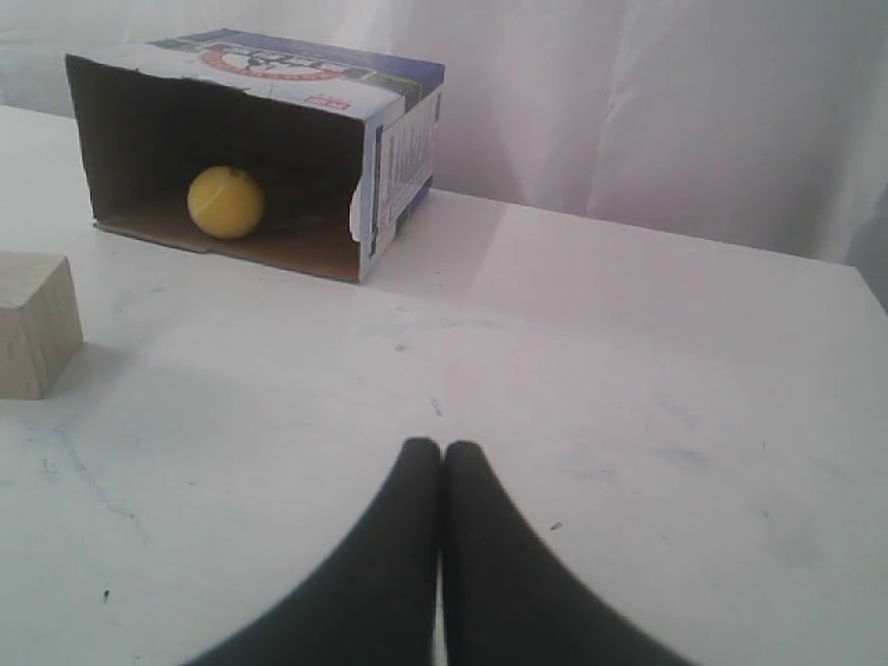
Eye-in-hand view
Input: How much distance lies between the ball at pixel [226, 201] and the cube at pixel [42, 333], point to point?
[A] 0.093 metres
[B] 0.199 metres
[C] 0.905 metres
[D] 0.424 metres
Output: B
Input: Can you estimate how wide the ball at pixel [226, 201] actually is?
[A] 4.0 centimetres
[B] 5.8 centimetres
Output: B
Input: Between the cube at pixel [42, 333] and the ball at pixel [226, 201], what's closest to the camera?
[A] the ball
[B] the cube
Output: B
